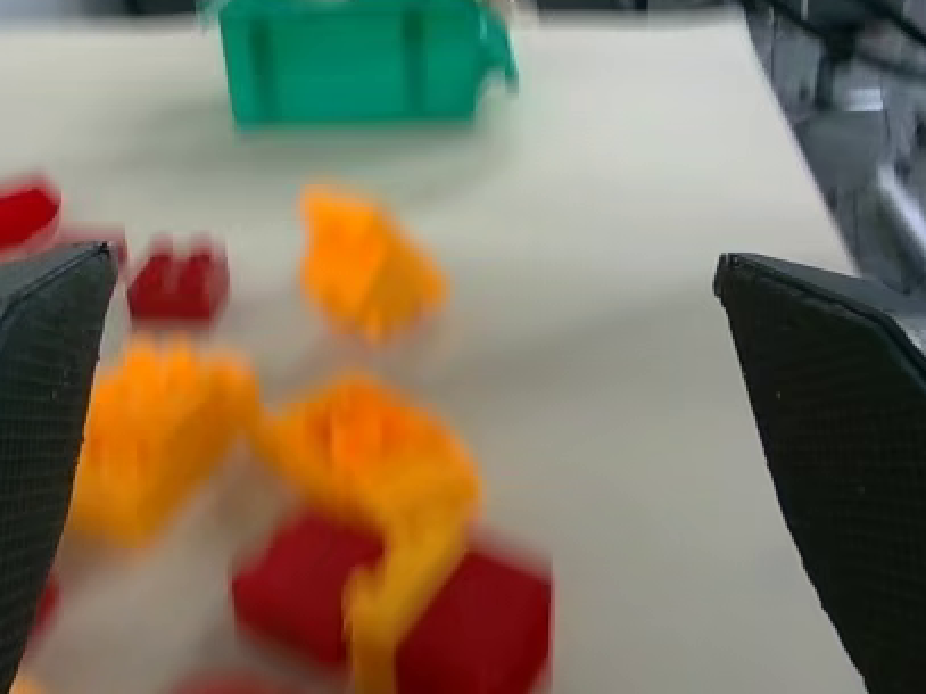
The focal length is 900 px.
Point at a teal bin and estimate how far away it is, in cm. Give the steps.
Position in the image: (387, 44)
Edges: (223, 46), (507, 37)
Span in the image = sqrt((507 - 223)**2 + (46 - 37)**2) = 284 px
Physical span ~ 16.6 cm
Distance from the camera = focal length * physical span / span in the image = 900 * 16.6 / 284 = 52.6 cm
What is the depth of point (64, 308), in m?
0.085
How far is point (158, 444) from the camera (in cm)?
23.6
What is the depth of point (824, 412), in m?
0.080
